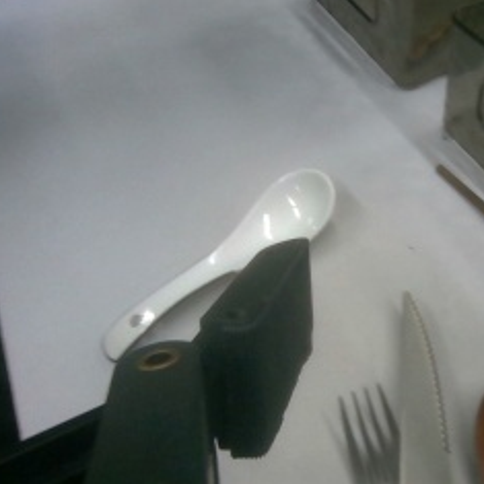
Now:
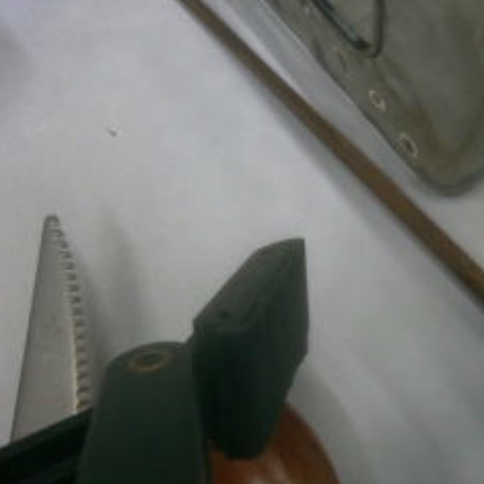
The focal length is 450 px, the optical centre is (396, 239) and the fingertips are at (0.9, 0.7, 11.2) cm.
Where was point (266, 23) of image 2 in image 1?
out of view
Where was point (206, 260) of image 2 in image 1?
[475, 324]
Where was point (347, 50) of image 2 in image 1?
out of view
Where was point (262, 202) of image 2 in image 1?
out of view
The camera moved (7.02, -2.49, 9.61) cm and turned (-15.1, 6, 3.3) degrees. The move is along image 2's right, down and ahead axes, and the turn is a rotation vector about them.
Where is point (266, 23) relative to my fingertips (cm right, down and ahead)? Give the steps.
Same point in image 1: out of view, so can't triangulate
Depth ≈ 15.6 cm
Right of the camera = (x - centre x) · depth / focal length = (266 - 396) · 15.6 / 450 = -4.5 cm
Down from the camera = (y - centre y) · depth / focal length = (23 - 239) · 15.6 / 450 = -7.5 cm
From the fingertips = (right, down, depth) - fingertips = (-4.5, -7.5, 15.6) - (0.9, 0.7, 11.2) = (-5.4, -8.2, 4.4) cm
Between the fingers? no
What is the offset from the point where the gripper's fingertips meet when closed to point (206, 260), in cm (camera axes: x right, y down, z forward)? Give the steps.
Same point in image 1: (475, 324)
Lens distortion: small
Without the rotation = (475, 324) rotated by (15.1, -6, -3.3) degrees = (427, 201)
Parallax in x = 427 - 206 = 221 px
Pixels from centre = 427 - 396 = 31 px
Depth = (focal length · move right - pixels from centre · move ahead) / parallax = (450 · 7.02 - 31 · 9.61) / 221 = (3159 - 297.91) / 221 = 2861.09 / 221 = 12.9 cm
Right of the camera = (x - centre x) · depth / focal length = (206 - 396) · 12.9 / 450 = -5.4 cm
Down from the camera = (y - centre y) · depth / focal length = (260 - 239) · 12.9 / 450 = 0.6 cm
From the fingertips = (right, down, depth) - fingertips = (-5.4, 0.6, 12.9) - (0.9, 0.7, 11.2) = (-6.3, -0.1, 1.7) cm
Between the fingers? no
